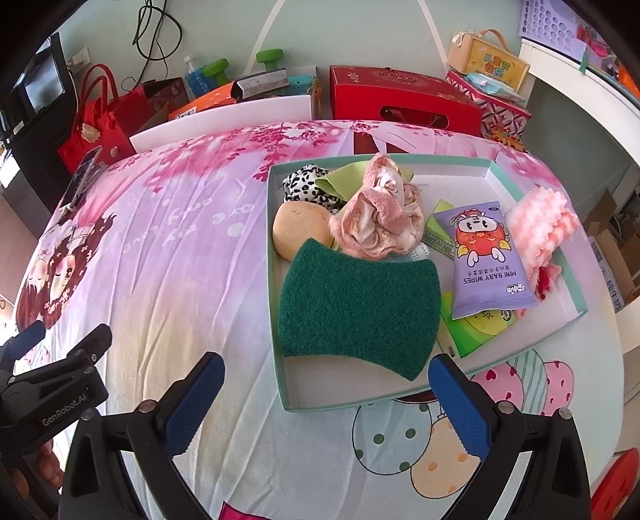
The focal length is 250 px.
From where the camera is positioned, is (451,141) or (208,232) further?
(451,141)

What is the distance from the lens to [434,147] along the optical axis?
0.30 meters

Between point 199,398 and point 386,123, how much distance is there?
0.43 meters

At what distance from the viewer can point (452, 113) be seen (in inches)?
14.71

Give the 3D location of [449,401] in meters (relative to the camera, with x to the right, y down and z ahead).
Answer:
(0.050, 0.047, 0.081)

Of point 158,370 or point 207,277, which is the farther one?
point 207,277

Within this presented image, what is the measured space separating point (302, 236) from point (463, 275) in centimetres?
12.0

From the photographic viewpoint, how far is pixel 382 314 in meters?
0.14

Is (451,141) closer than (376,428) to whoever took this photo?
No

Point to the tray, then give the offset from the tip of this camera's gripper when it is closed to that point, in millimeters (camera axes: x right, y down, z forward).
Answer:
[276, 248], offset (-39, -64, 65)

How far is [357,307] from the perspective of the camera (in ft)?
0.46

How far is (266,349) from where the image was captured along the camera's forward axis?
172 mm

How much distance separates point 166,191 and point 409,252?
1.038 ft

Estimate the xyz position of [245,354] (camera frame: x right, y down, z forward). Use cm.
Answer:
(-5.8, 5.3, 17.0)

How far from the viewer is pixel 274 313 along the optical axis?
15.6cm

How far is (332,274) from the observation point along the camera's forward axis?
0.15 metres

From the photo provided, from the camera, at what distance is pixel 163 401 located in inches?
2.55

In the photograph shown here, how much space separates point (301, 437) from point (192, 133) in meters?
0.51
